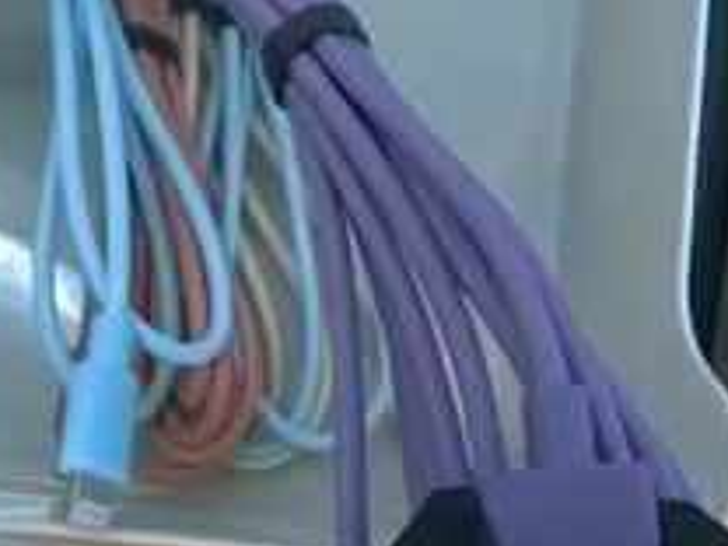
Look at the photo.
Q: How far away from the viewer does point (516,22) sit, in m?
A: Depth: 0.225 meters.
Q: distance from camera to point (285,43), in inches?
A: It's 5.0 inches away.
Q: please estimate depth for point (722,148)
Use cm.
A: About 21.6 centimeters.
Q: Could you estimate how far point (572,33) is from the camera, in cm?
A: 22.6 centimeters.
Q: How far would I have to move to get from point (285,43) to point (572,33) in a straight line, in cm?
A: About 11.3 centimeters, straight-line.
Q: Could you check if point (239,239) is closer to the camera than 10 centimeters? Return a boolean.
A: false
